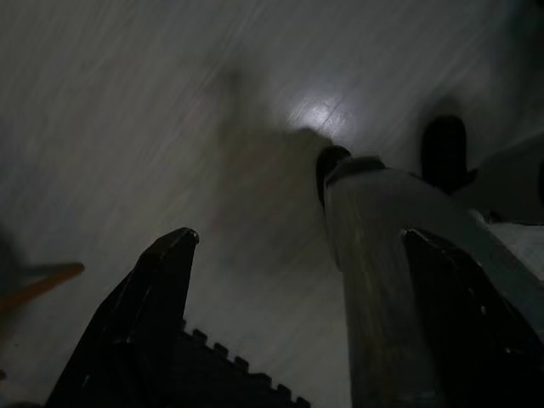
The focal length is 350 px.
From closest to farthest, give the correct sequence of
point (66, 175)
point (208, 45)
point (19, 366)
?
point (208, 45) → point (66, 175) → point (19, 366)

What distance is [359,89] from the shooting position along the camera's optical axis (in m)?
0.555

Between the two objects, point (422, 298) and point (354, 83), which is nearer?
point (422, 298)

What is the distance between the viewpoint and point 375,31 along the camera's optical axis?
0.526 m

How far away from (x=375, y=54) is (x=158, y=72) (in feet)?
1.132

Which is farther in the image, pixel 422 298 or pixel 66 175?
pixel 66 175

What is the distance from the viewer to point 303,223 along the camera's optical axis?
2.041 feet

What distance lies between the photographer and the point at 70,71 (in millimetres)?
562

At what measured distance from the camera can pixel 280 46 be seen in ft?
1.772

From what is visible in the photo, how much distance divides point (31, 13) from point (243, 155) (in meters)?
0.390

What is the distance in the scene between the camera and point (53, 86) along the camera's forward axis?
0.570 m

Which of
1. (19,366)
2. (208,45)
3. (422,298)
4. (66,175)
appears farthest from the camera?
(19,366)

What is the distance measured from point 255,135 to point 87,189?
319mm

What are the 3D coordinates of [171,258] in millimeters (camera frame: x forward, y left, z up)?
(88, 26, -14)

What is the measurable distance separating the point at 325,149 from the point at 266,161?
0.103 metres

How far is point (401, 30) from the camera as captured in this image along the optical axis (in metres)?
0.521

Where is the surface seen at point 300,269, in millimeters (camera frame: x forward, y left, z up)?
(645, -47, -123)

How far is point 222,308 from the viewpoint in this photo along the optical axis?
67.5 centimetres

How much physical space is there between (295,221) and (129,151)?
0.313m

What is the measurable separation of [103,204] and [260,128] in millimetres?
318

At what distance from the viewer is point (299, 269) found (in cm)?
64.5

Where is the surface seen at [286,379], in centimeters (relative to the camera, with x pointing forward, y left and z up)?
(72.5, -2.5, -37.1)
